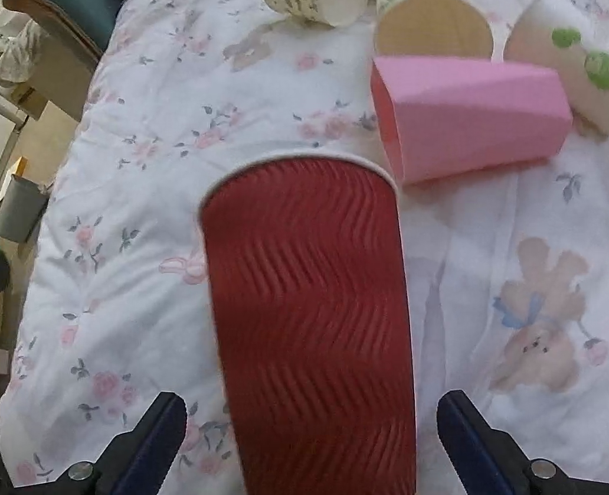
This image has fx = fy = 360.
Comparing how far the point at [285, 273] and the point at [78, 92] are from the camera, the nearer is the point at [285, 273].
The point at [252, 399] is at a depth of 0.106 meters.
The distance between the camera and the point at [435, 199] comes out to 0.180 meters.
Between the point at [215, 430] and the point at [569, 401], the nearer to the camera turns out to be the point at [569, 401].
